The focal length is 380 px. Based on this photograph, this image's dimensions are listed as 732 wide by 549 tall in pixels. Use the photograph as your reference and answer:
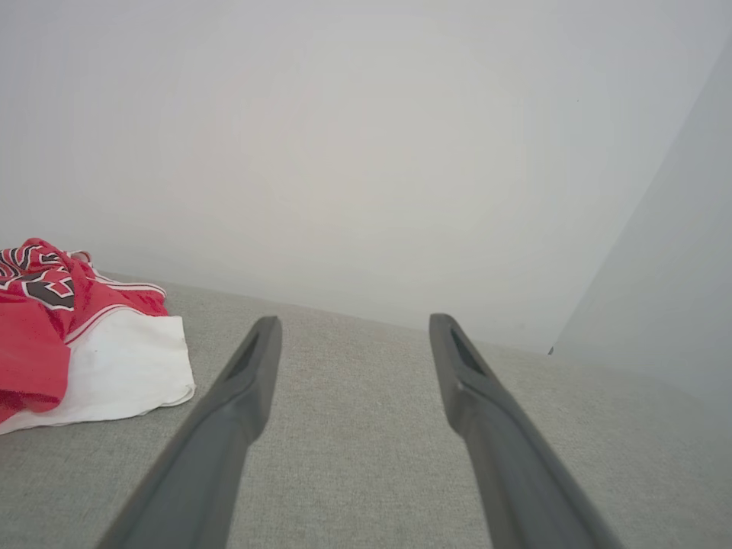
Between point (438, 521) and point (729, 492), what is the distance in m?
0.29

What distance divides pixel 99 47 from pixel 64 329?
0.38 m

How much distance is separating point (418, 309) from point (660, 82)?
537 mm

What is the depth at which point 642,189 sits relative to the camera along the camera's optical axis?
643 mm

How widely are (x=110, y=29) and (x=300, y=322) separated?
1.415 feet

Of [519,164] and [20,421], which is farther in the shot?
[519,164]

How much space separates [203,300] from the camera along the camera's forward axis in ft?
1.35

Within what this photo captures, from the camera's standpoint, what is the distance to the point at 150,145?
0.51 m

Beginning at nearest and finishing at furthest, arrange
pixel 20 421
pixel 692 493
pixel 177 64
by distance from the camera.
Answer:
pixel 20 421
pixel 692 493
pixel 177 64

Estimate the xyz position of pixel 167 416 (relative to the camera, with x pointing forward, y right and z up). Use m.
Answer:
(0.264, -0.141, -0.101)

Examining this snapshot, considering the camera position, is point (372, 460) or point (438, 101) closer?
point (372, 460)

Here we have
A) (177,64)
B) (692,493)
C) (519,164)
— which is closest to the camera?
(692,493)

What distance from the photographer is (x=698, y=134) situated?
0.57 meters

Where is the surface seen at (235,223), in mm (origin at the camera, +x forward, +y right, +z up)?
(580, -205, 80)

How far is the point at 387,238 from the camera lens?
2.054 feet

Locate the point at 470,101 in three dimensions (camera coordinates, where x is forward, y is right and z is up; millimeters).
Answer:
(547, 156, 257)

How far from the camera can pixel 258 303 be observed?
0.43 m

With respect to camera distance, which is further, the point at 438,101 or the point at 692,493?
the point at 438,101

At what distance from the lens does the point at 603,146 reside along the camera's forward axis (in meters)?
0.60

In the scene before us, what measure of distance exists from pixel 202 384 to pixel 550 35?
62.6cm

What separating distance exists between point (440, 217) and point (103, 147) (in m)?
0.51

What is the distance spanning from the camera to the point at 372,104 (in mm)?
530

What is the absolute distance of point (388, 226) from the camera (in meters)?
0.62
